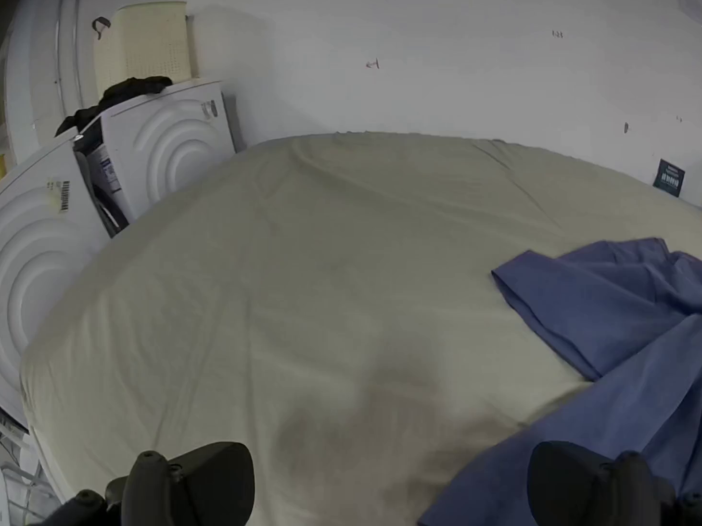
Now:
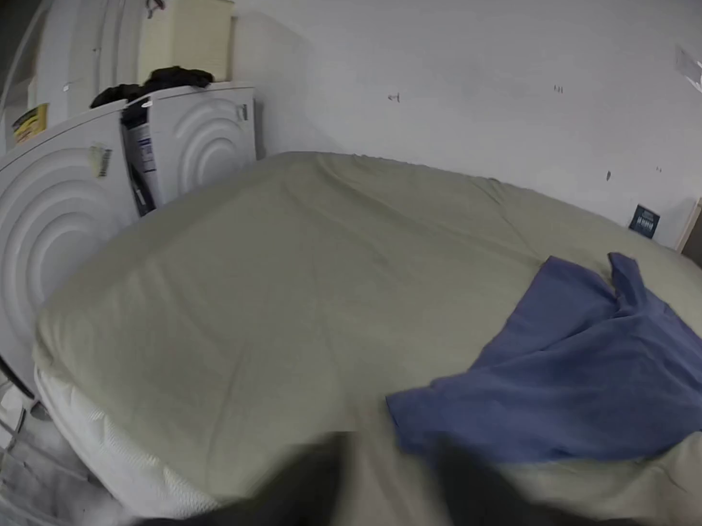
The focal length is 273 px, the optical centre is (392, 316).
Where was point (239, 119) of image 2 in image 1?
[208, 116]
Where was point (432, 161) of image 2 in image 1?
[425, 128]
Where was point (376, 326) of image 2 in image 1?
[310, 379]
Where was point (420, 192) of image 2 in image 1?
[405, 163]
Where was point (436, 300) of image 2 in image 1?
[407, 323]
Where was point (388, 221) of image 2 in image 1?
[356, 206]
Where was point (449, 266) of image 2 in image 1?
[433, 262]
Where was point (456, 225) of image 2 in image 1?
[447, 199]
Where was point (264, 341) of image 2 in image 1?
[178, 406]
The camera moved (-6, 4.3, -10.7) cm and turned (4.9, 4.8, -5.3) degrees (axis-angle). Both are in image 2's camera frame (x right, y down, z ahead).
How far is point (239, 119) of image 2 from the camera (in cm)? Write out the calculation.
In image 1: (208, 116)
Lens distortion: too large to triangulate
Estimated depth ≈ 79.2 cm
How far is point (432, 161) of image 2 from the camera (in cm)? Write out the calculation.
In image 1: (425, 128)
Lens distortion: too large to triangulate
Estimated depth ≈ 102.5 cm
